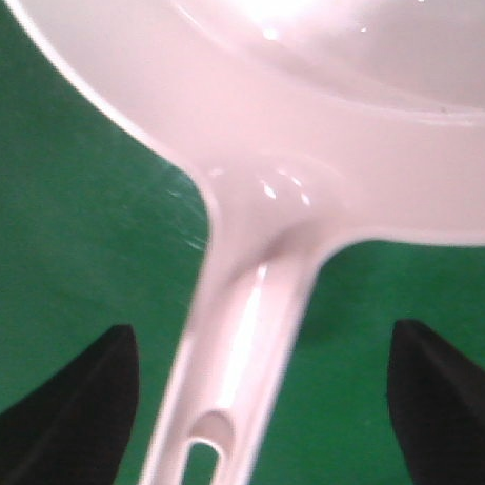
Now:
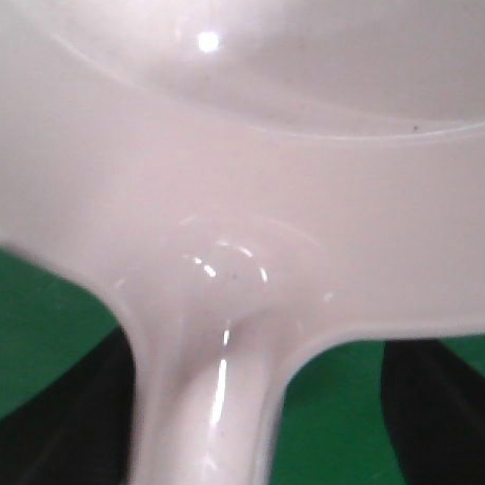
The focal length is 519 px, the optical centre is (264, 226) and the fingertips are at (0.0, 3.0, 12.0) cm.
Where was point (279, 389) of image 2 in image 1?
[308, 273]
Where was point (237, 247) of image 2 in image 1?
[291, 177]
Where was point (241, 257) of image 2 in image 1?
[292, 184]
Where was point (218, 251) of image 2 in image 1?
[277, 177]
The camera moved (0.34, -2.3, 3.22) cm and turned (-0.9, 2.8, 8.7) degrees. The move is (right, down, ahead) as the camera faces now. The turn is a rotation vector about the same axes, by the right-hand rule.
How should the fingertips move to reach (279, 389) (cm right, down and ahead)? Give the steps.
Match in image 1: (308, 273)
Lens distortion: small
With the camera's turn undone = (308, 273) rotated by (0.9, -2.8, -8.7) degrees = (289, 259)
Disparity in y = 259 - 389 = -130 px
Pixels from centre = 259 - 226 = 33 px
Depth = (focal length × move down - pixels from centre × move ahead) / disparity = (519 × (-2.3) - 33 × 3.22) / (-130) = (-1193.7 - 106.26) / (-130) = -1299.96 / (-130) = 10.0 cm
Right of the camera = (x - centre x) × depth / focal length = (279 - 264) × 10.0 / 519 = 0.3 cm
Down from the camera = (y - centre y) × depth / focal length = (389 - 226) × 10.0 / 519 = 3.1 cm
Offset = (right, down, depth) - fingertips = (0.3, 3.1, 10.0) - (0.0, 3.0, 12.0) = (0.3, 0.1, -2.0) cm
Between the fingers? yes
